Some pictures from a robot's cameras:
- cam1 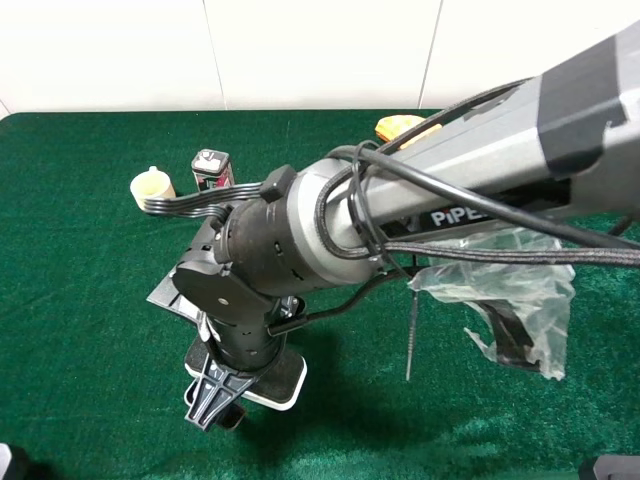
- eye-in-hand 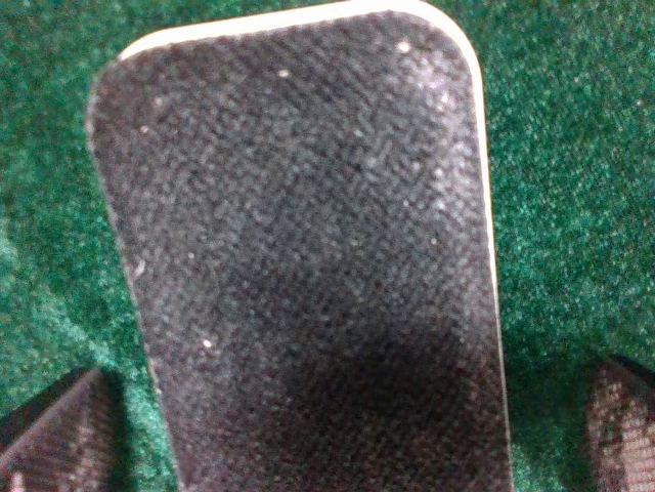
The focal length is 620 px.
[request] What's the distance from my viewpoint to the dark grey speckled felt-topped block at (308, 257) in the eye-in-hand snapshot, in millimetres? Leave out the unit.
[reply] 89
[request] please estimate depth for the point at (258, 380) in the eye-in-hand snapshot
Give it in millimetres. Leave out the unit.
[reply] 94
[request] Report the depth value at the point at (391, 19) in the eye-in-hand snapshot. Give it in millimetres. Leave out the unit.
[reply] 81
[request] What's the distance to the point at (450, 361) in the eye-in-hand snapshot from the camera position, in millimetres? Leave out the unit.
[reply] 93
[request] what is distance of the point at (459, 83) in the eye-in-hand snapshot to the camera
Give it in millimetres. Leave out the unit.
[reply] 83
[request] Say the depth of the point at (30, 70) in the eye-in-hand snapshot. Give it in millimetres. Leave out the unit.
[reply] 112
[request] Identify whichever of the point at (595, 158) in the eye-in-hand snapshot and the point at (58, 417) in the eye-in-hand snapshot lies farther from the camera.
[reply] point at (595, 158) in the eye-in-hand snapshot
